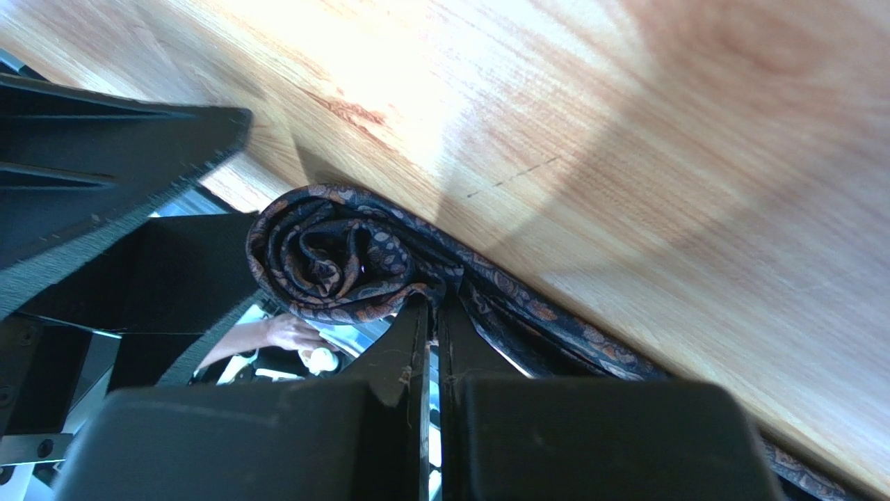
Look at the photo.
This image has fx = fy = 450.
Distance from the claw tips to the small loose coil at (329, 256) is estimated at 3.8 centimetres.
